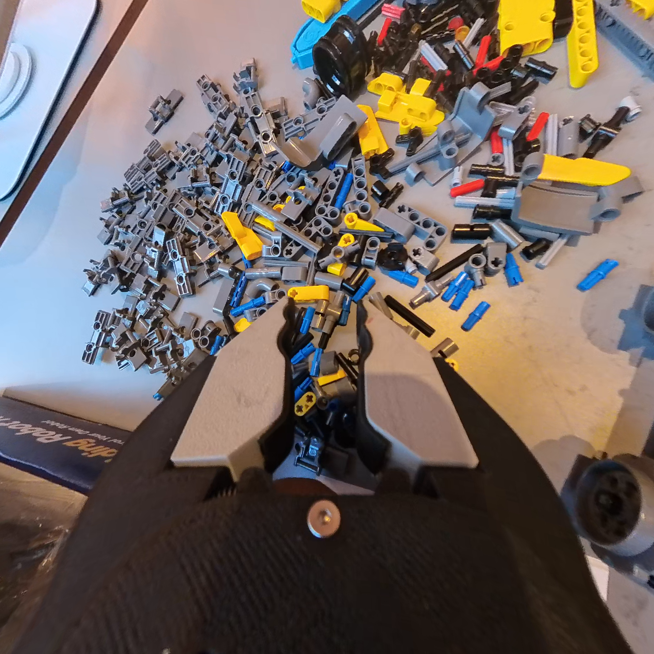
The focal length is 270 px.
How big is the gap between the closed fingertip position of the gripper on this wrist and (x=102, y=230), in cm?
19.4

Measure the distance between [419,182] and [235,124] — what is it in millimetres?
126

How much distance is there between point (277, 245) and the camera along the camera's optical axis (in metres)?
0.163

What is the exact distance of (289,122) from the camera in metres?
0.178

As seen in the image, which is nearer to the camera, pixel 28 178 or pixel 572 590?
pixel 572 590

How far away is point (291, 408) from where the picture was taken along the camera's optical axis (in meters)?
0.077

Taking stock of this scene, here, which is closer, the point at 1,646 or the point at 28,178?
the point at 1,646

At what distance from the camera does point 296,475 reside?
0.151 metres

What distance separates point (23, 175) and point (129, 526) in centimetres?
36.5

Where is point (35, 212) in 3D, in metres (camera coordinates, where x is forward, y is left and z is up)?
(0.243, 0.258, 0.102)

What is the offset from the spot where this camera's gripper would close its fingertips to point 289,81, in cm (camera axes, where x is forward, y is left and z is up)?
(3.8, 2.6, 15.5)

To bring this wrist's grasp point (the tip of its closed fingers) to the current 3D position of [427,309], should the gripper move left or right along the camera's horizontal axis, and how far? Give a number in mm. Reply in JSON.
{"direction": "right", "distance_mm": 54}

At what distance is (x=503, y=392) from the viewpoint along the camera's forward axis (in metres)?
0.131

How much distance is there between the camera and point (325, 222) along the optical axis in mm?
159

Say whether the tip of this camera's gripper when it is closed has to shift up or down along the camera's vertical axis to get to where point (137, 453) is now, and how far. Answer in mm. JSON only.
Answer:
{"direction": "down", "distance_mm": 45}

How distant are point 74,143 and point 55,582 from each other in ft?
1.100

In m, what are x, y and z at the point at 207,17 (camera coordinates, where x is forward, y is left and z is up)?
(0.221, 0.096, 0.249)

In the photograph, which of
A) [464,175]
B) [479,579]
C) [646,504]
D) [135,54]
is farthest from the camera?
[135,54]

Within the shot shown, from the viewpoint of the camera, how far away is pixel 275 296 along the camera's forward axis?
163 mm

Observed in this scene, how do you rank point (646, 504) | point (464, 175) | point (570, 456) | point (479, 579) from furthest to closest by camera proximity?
1. point (464, 175)
2. point (570, 456)
3. point (646, 504)
4. point (479, 579)

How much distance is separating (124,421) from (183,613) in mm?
188

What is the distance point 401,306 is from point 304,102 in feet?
0.488

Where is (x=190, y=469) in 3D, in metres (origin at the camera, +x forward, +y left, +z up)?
(0.062, 0.031, -0.032)

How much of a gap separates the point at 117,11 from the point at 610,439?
483mm

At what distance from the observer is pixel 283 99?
0.185 m

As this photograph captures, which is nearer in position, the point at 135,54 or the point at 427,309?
the point at 427,309

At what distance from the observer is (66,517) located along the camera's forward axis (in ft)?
0.450
